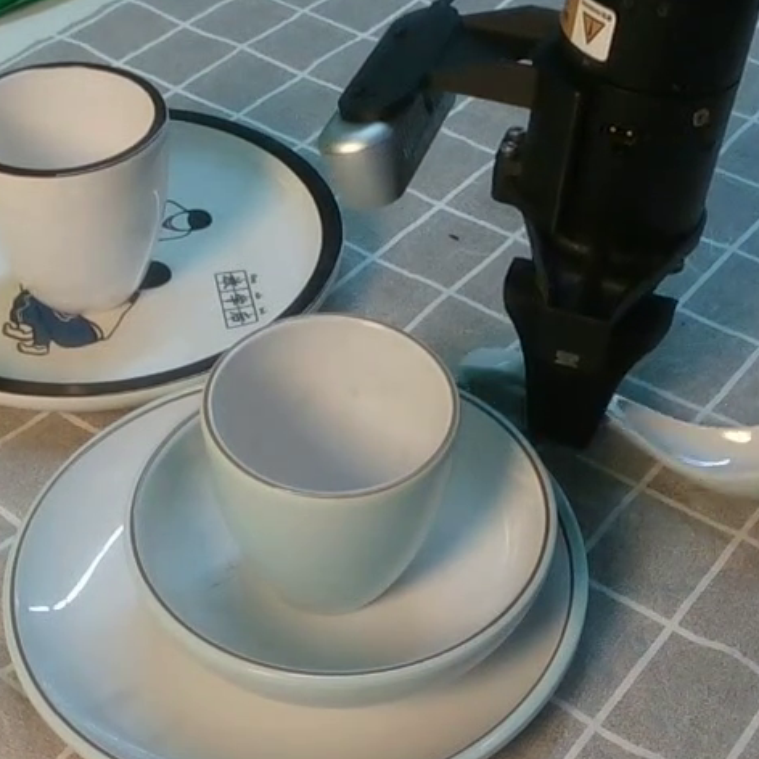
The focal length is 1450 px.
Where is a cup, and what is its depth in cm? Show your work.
Location: (55, 129)
Edge pixels: (58, 65), (58, 311)
Span in the image = 311 - 65 = 246 px
Real span ≈ 9.3 cm
Depth = focal length * real span / span in the image = 1450 * 9.3 / 246 = 54.8 cm
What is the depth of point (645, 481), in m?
0.517
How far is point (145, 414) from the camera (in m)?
0.508
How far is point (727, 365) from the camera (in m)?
0.563
